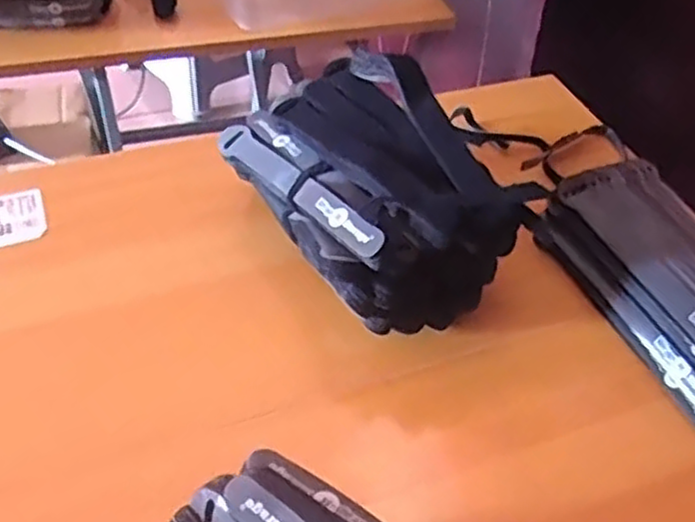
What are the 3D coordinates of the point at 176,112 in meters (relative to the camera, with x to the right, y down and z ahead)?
(-0.352, -0.305, 1.538)

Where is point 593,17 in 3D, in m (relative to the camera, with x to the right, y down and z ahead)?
(0.505, -0.499, 1.495)

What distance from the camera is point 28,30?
77.2 centimetres

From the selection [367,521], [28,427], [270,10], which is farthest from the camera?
[270,10]

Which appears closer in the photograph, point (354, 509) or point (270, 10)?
point (354, 509)

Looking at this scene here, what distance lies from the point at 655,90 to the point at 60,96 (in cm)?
114.5

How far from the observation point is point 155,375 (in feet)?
1.570

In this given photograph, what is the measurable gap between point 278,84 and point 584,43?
0.671m

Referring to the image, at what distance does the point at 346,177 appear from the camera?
19.57 inches

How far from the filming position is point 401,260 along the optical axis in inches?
17.95

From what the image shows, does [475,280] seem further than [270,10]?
No

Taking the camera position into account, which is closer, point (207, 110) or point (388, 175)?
point (388, 175)

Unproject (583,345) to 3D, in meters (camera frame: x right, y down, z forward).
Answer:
(0.166, 0.059, 0.511)

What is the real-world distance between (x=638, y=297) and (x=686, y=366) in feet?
0.177

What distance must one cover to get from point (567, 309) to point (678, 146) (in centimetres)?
120.1

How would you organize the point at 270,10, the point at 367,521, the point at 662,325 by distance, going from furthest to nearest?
the point at 270,10 → the point at 662,325 → the point at 367,521

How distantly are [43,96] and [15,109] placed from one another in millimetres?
48

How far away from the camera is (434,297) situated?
0.509 m

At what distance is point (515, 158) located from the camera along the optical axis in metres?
0.660

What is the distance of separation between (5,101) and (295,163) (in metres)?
0.897

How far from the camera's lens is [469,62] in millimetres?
1088

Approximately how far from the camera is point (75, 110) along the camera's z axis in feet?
4.017

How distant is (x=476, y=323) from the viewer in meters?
0.517
